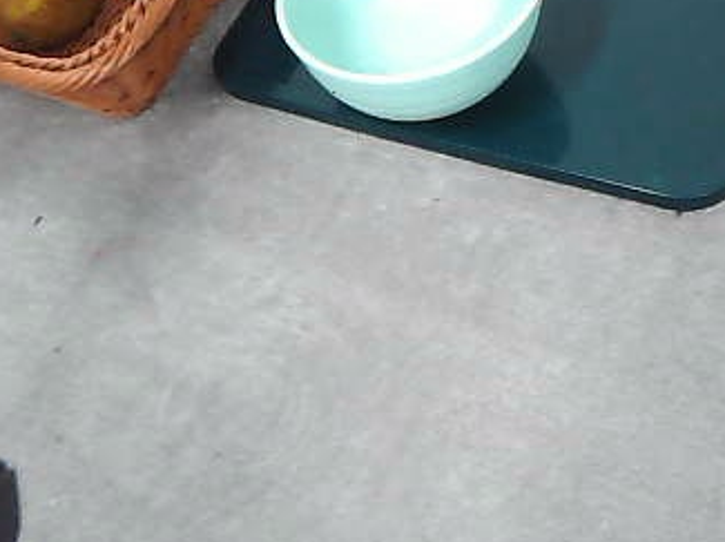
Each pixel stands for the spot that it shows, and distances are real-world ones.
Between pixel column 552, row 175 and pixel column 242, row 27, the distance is 19.3 centimetres.
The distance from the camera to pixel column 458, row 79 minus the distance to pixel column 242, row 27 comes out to -11.0 centimetres.
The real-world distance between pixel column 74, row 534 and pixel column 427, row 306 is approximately 16.6 centimetres.
